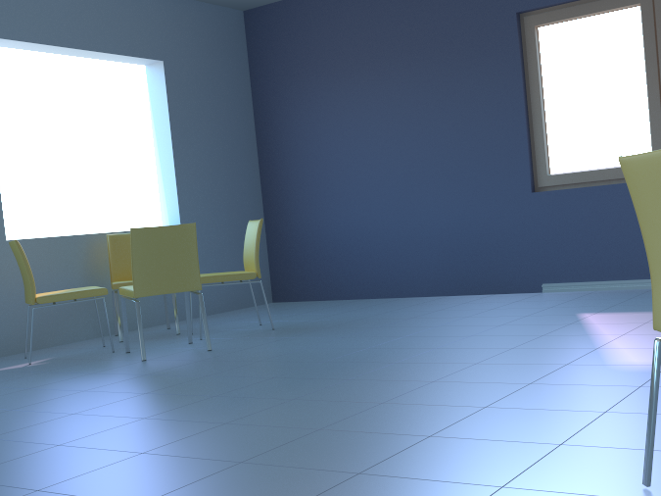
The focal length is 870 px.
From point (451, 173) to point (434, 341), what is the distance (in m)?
2.45

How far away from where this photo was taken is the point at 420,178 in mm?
6595

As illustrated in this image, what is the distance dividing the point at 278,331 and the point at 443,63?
2.45 meters

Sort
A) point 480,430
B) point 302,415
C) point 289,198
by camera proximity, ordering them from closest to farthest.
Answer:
point 480,430 < point 302,415 < point 289,198

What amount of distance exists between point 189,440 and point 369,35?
4.71m

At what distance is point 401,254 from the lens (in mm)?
6747

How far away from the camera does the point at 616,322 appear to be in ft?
14.0

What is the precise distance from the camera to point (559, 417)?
8.10ft

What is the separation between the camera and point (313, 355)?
4.20 m

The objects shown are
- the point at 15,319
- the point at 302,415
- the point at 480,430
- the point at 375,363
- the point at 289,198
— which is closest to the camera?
the point at 480,430

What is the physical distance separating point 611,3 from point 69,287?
407cm

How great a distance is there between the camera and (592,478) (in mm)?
1884

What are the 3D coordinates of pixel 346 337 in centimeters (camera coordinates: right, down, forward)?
(9, 49, 473)

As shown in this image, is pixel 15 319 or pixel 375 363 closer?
pixel 375 363

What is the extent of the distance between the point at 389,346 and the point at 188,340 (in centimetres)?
147

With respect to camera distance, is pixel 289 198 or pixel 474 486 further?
pixel 289 198

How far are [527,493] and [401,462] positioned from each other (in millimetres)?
428

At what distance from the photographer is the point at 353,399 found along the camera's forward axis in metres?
3.04

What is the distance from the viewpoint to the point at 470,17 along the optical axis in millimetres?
6246

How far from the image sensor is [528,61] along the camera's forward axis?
6.05m

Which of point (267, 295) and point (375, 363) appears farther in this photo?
point (267, 295)

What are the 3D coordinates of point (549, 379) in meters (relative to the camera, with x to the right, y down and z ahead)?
(0.77, 0.47, 3.01)

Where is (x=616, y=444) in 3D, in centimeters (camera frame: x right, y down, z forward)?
(72, 49, 213)
